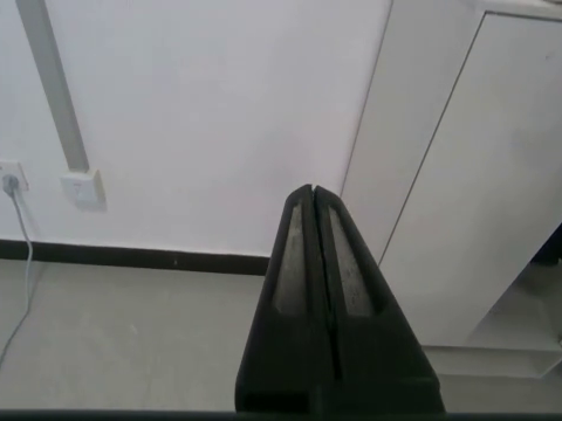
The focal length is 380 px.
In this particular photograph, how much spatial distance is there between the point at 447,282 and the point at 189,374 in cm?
48.2

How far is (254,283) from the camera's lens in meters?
0.85

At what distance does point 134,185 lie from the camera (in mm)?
716

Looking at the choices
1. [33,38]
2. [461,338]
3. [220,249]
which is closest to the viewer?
[33,38]

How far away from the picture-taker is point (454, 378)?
756 mm

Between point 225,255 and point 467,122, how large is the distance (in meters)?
0.58

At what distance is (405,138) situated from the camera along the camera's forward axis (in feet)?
1.47

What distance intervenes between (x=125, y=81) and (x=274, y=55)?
0.23 meters

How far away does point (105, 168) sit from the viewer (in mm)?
692

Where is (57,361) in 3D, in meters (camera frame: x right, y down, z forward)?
(-0.412, 0.280, 0.706)

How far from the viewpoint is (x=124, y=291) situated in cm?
81.5

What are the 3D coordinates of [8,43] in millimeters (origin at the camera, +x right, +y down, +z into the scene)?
(-392, -240, 557)

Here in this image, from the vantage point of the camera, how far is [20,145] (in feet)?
2.18

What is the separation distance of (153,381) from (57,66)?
1.793 ft

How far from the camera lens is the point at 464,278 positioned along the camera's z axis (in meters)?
0.54

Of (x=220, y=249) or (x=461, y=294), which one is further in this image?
(x=220, y=249)

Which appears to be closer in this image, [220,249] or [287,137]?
[287,137]

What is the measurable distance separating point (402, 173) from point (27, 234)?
29.68 inches

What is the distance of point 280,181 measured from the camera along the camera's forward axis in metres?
0.71

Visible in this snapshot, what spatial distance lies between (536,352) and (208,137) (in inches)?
30.37

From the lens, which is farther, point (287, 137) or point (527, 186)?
point (287, 137)

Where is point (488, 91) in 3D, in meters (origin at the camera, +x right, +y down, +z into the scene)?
(0.187, -0.107, 0.348)

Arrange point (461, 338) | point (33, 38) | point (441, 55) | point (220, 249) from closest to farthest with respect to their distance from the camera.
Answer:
point (441, 55)
point (33, 38)
point (461, 338)
point (220, 249)
